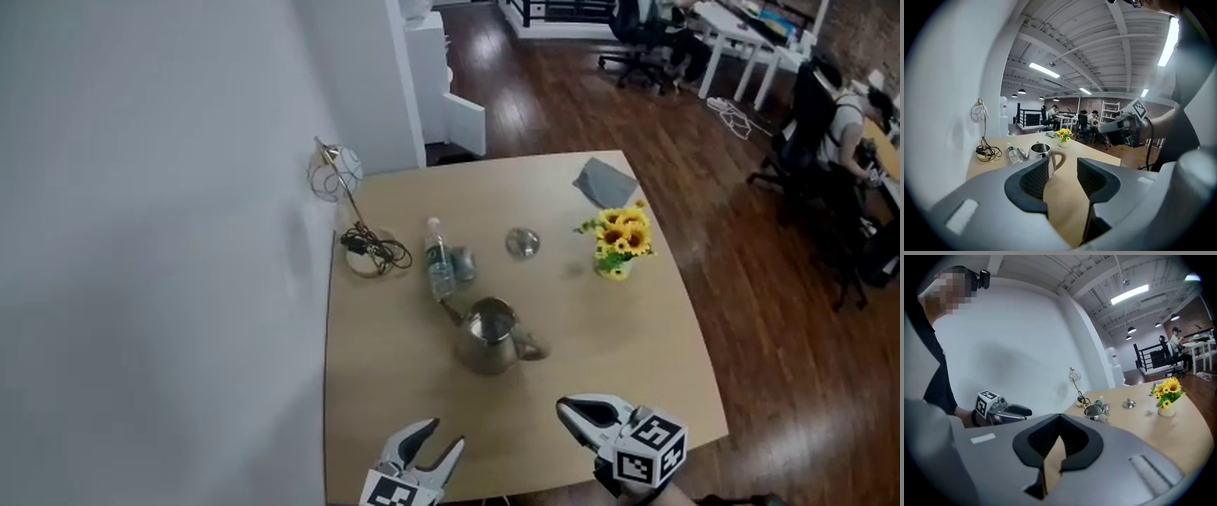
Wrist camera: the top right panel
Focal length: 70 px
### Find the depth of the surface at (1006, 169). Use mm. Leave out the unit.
54

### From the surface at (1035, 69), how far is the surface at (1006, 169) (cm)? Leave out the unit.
381.8

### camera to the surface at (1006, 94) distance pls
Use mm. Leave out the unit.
4517

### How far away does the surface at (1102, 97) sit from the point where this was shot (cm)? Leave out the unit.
447.5

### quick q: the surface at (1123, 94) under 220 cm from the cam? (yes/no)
No.

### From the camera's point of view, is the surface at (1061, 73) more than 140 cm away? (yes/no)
Yes.

